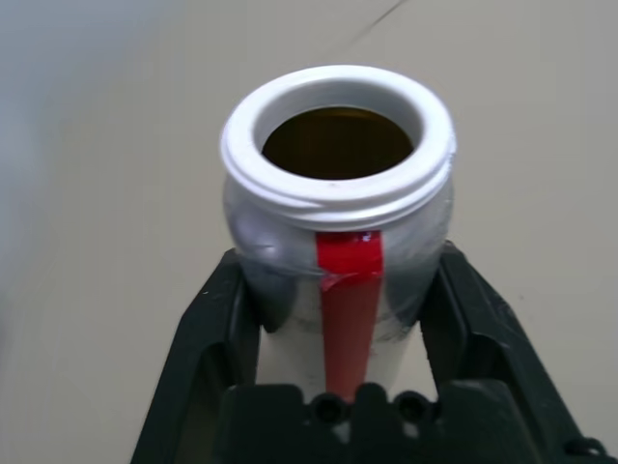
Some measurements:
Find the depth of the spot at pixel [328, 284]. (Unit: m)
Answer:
0.075 m
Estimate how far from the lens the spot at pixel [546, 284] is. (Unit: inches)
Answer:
7.6 in
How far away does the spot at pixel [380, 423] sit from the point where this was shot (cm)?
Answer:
5.7 cm
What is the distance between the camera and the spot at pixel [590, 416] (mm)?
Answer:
159 mm
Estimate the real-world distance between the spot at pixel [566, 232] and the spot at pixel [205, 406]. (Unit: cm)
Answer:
20.4 cm
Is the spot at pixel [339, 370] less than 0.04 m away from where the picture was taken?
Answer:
no
